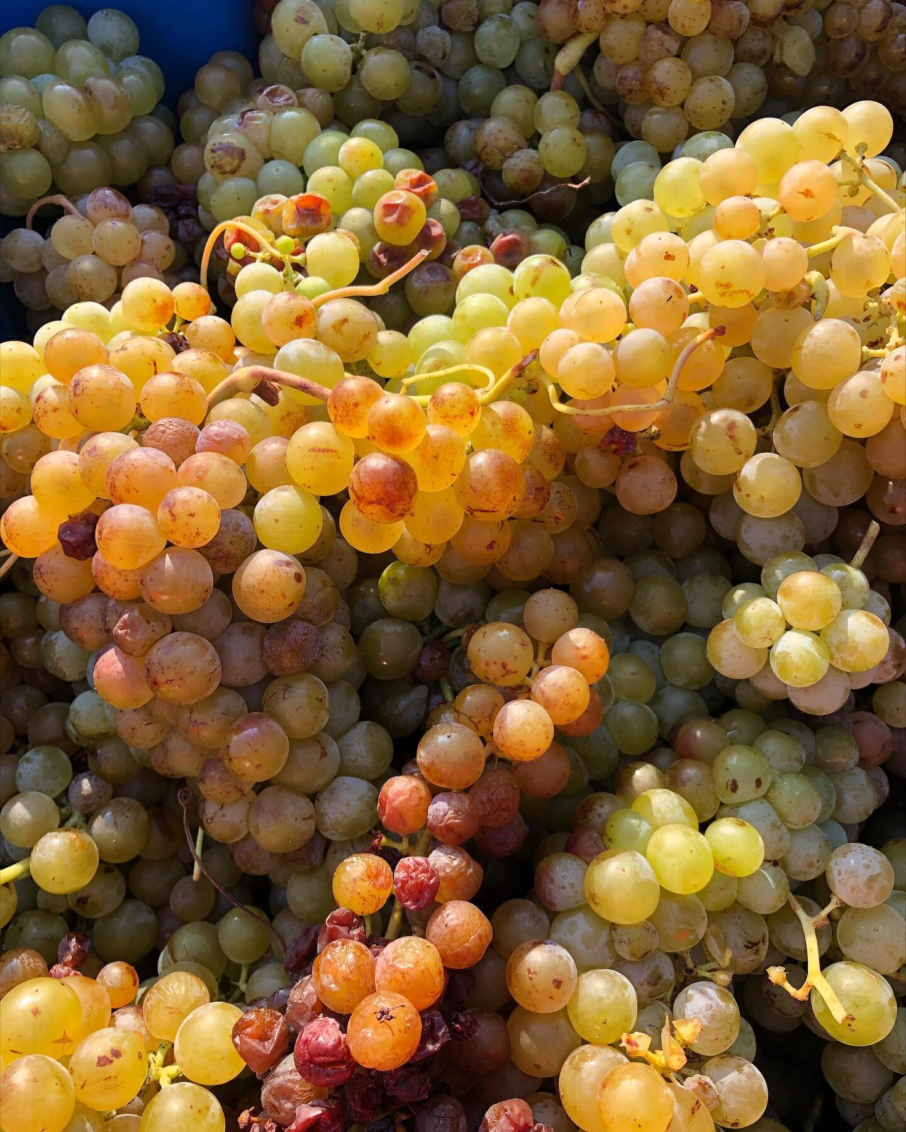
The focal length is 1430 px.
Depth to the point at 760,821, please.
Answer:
~0.276 metres
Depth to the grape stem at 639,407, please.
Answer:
~0.269 metres
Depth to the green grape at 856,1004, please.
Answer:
~0.262 metres
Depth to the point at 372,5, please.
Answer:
~0.336 metres
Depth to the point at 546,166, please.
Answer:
~0.347 metres
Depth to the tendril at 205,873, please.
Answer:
~0.284 metres
